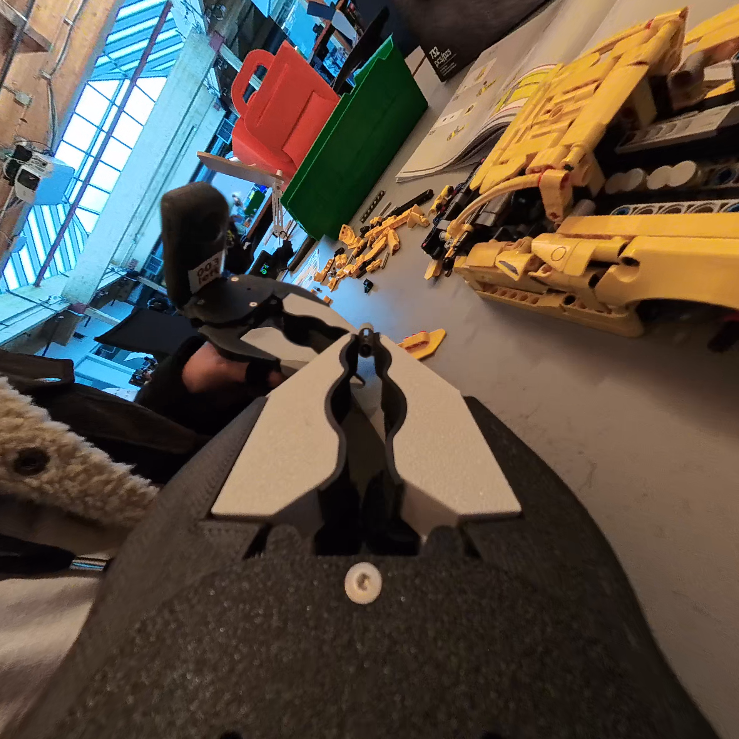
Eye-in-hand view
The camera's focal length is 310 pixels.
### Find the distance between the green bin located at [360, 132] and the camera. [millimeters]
490 millimeters

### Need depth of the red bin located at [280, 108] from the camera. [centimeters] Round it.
88 centimeters

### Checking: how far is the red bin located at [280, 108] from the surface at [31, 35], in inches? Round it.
180 inches

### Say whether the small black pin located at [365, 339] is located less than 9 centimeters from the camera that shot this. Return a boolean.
false

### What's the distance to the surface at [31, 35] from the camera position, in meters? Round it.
3.07 meters

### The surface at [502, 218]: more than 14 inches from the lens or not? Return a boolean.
false

